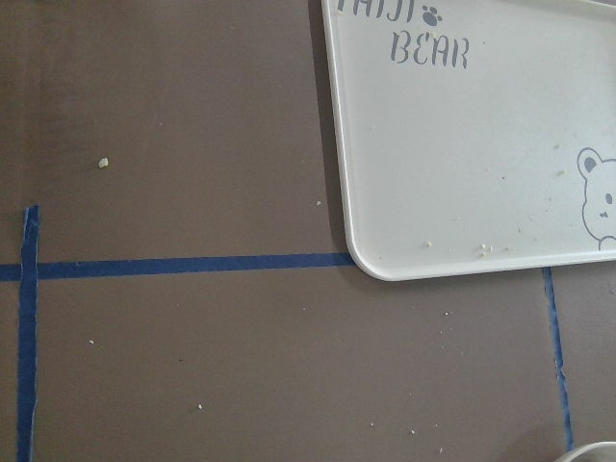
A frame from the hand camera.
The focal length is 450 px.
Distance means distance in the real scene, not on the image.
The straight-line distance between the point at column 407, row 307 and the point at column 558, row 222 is 17.8 cm.
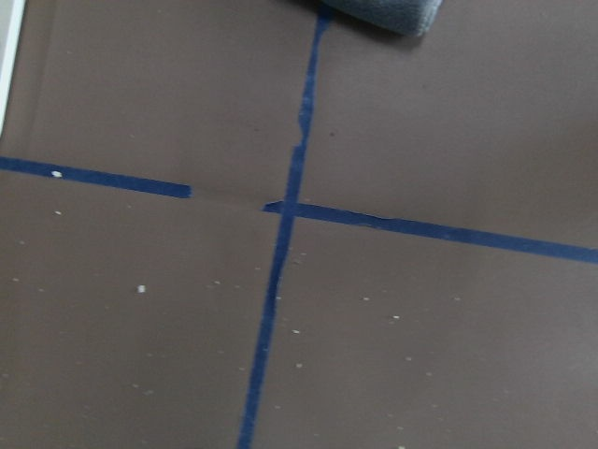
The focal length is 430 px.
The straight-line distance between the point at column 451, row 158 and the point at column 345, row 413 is 19.4 cm.
